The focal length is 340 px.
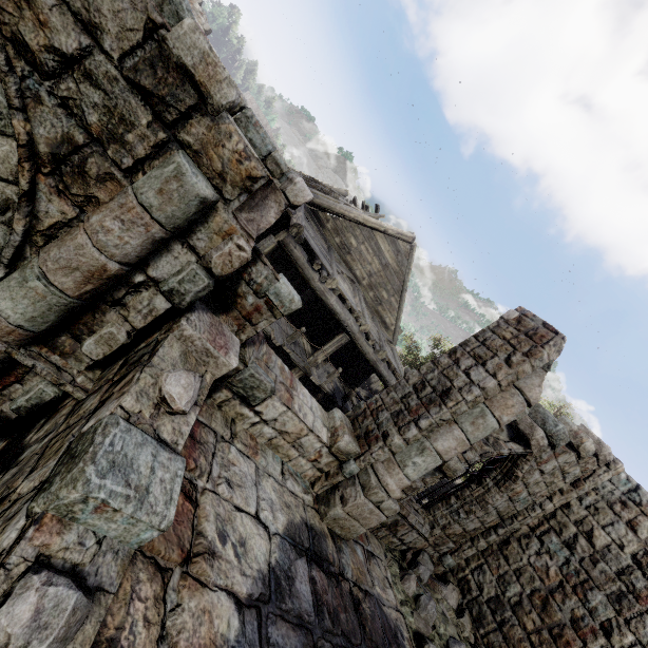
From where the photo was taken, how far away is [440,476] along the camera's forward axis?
7.48 m

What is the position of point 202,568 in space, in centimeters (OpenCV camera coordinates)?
(-121, 243, 340)

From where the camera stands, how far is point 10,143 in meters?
2.50

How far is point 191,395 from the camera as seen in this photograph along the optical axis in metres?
3.22

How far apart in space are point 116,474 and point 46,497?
0.37 meters

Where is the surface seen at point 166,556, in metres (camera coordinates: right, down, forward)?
(-1.44, 2.13, 3.14)

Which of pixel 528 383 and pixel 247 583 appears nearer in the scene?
pixel 247 583

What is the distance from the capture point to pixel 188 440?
14.1ft

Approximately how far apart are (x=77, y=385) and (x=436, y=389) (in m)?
5.67

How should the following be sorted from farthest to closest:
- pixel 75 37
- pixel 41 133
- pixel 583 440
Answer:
1. pixel 583 440
2. pixel 41 133
3. pixel 75 37

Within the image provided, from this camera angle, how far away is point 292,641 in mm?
3871

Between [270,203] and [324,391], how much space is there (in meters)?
10.8

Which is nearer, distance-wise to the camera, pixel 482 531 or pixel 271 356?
pixel 271 356

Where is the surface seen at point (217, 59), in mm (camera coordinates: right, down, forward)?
(-798, -1999, 2539)

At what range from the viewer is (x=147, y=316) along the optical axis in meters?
3.36

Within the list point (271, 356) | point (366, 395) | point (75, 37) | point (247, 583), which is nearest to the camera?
point (75, 37)

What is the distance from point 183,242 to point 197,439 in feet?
8.79

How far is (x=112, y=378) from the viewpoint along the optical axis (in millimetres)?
3363

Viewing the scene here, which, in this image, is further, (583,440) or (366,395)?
(366,395)

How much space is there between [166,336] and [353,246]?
35.8 ft

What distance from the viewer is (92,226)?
8.96ft

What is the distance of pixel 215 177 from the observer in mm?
2901

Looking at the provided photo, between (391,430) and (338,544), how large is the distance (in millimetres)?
2263
